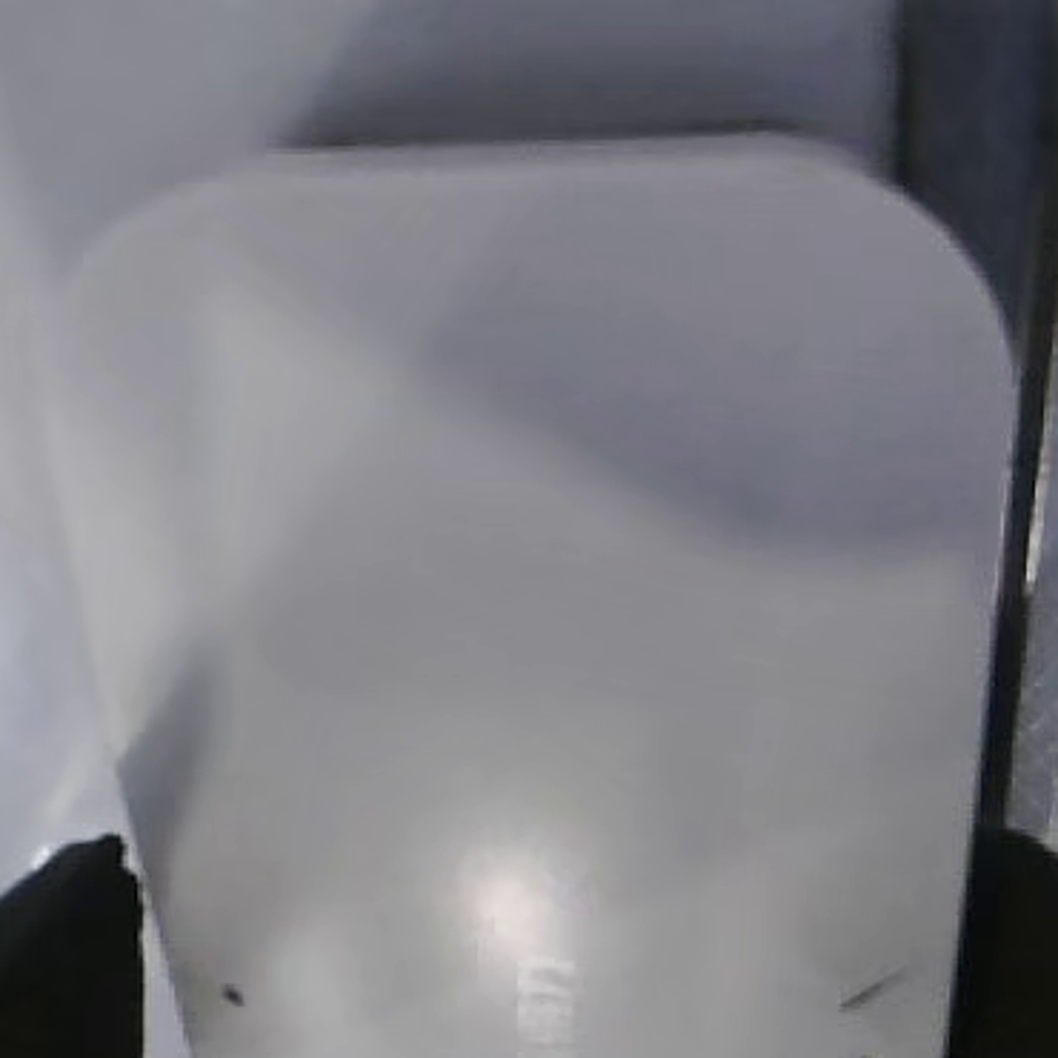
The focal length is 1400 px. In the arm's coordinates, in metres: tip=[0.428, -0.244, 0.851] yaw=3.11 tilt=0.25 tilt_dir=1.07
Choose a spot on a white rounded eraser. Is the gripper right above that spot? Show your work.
White rounded eraser: at (541, 576)
Where the gripper would land: (533, 928)
Gap right in the picture: about 0.000 m
Gap up in the picture: about 0.037 m
Picture right, in the arm's axes = (cos(yaw), sin(yaw)) = (cos(3.11), sin(3.11)) = (-1.000, 0.032)
Picture up, in the arm's axes = (-sin(yaw), cos(yaw)) = (-0.032, -1.000)
Move = gap right * picture right + gap up * picture up = 0.000 * (-1.000, 0.032) + 0.037 * (-0.032, -1.000) = (-0.001, -0.037) m
Target = tip + move = (0.428, -0.244) + (-0.001, -0.037) = (0.427, -0.281) m
Length of the move = sqrt((-0.001)^2 + (-0.037)^2) = 0.037 m
Lined up (within 0.02 m)? 0.037 >= 0.02, so no
